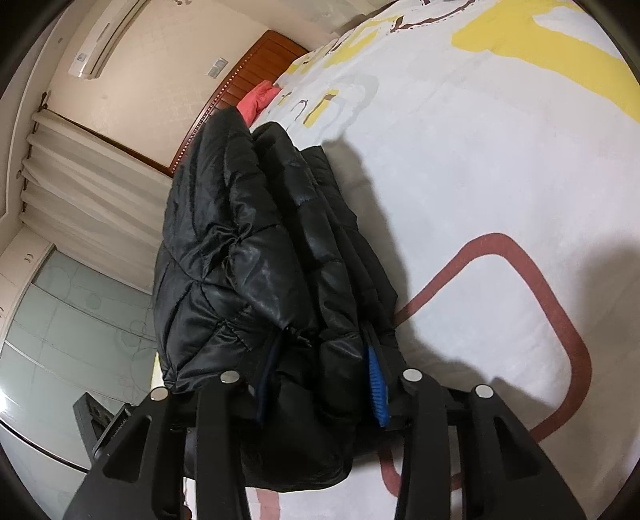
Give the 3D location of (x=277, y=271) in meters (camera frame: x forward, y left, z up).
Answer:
(0.104, 0.020, -0.001)

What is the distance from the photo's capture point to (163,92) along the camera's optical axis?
1.13 meters

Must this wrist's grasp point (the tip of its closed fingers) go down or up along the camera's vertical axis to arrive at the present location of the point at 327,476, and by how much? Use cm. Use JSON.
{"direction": "down", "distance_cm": 4.7}

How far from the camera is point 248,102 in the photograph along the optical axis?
40.19 inches

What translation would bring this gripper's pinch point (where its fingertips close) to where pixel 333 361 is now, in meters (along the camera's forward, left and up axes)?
(-0.037, -0.002, 0.000)

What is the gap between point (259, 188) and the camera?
12.6 cm

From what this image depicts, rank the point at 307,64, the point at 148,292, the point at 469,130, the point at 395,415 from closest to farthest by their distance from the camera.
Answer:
1. the point at 395,415
2. the point at 469,130
3. the point at 307,64
4. the point at 148,292

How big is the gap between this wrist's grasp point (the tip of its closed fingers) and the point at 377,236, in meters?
0.06

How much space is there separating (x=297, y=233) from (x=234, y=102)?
1.76m

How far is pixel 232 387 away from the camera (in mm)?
68

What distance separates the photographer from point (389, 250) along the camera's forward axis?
0.12 meters

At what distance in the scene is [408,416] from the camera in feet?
0.20

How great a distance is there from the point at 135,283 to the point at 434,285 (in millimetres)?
2786

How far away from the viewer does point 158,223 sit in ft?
5.52

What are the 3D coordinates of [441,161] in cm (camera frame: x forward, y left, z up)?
(11.4, -6.4, 5.9)

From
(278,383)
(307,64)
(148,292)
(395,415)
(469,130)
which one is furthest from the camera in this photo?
(148,292)

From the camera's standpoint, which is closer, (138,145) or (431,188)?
(431,188)

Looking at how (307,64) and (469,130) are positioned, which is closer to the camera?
(469,130)

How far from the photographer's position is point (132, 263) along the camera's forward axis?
73.04 inches

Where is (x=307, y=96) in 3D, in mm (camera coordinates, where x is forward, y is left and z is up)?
(430, 36, 371)

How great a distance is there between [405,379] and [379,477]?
0.214 ft

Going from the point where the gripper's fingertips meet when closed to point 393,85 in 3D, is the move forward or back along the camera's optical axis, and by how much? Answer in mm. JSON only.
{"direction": "forward", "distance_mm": 52}

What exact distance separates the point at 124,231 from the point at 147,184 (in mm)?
490

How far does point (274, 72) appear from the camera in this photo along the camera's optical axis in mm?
1230

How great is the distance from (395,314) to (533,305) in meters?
0.06

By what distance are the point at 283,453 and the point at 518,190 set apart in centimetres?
13.9
